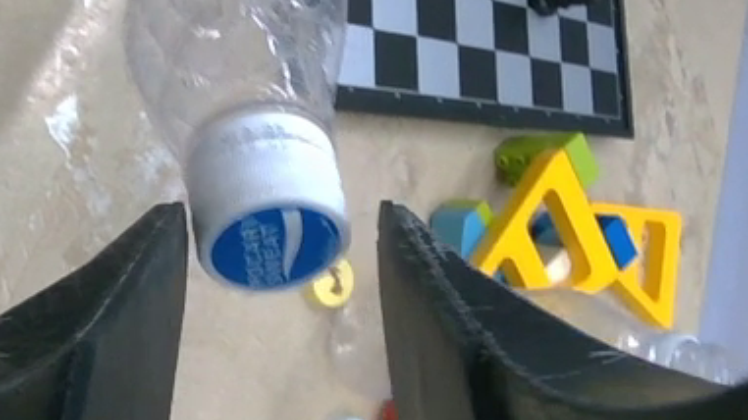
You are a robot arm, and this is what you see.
Q: Within the camera frame, is the bottle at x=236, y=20 situated up or down from the white cap at x=262, y=167?
A: up
Q: Quick check: is the white cap at x=262, y=167 too wide for fingers that open to 60 mm? True or false?
A: false
Q: Toward which side of the image, left or right, must the bottle move to be horizontally centred?
A: right
